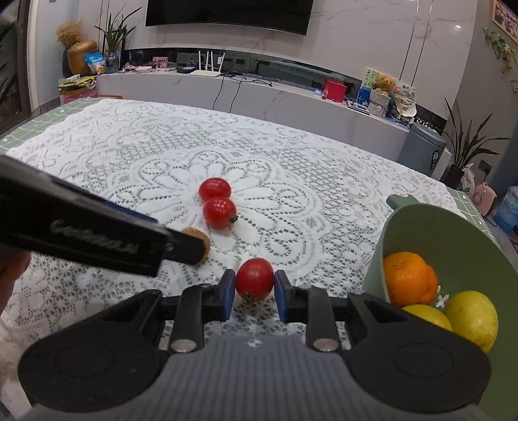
Input: Edge to edge, how wide is the red fruit at (220, 212) in millimetres? Leave out the unit.
Output: 29
Input: As seen in the photo, which lies farther from the camera: the green plastic bowl or the round red tomato at (254, 278)?
Output: green plastic bowl
